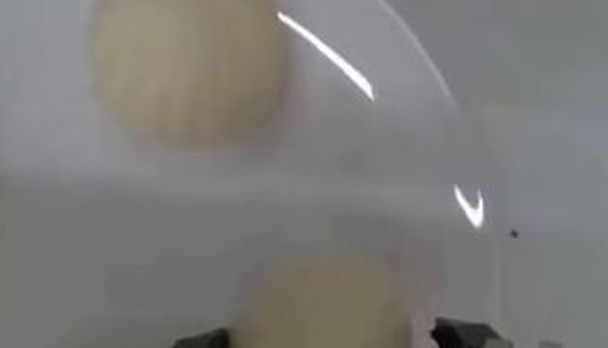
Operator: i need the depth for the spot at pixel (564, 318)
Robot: 11.1 inches
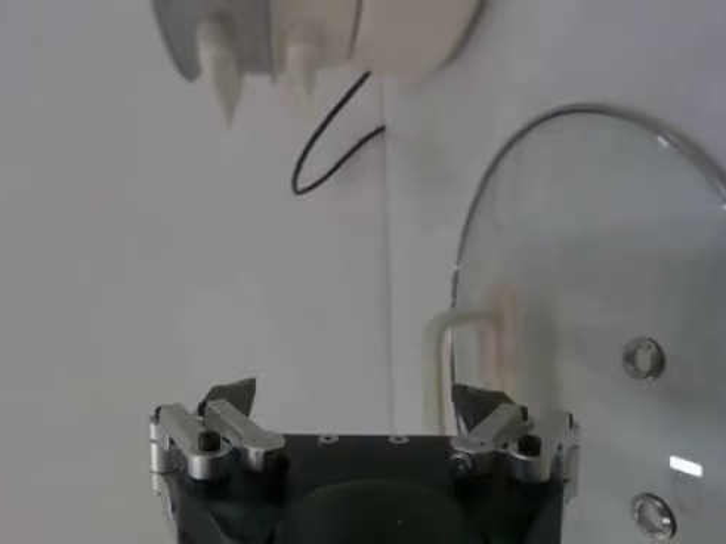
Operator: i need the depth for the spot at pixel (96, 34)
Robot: 23.6 inches
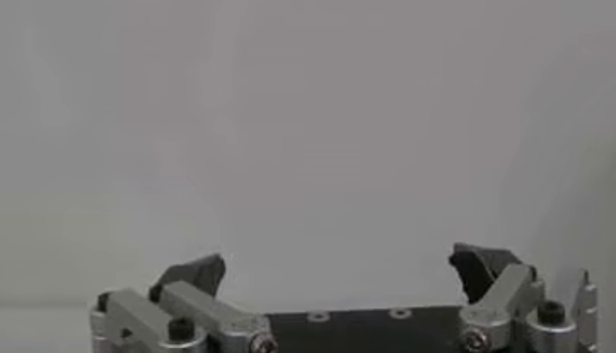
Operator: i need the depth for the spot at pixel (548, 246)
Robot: 21.0 inches
